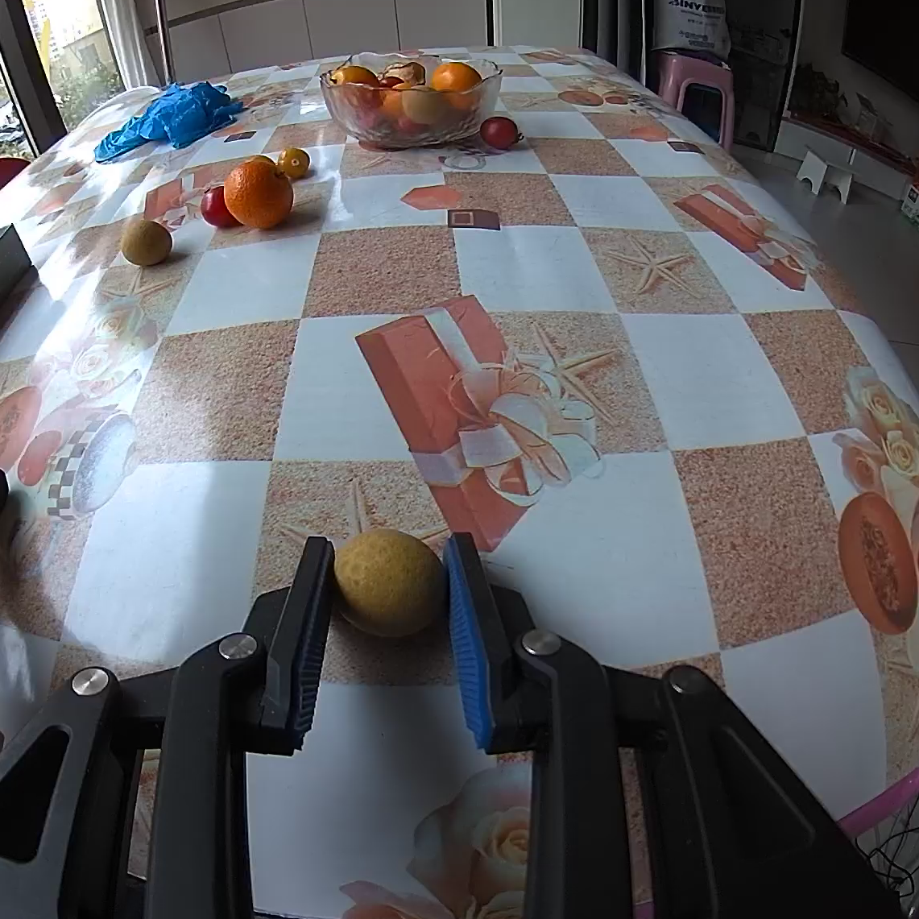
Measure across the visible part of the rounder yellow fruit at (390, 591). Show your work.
True span ≈ 2.5 cm
Endpoints: (390, 528), (390, 638)
Apparent span = 638 - 528 = 110 px
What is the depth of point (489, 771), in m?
0.092
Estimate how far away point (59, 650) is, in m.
0.115
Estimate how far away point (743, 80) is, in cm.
123.7
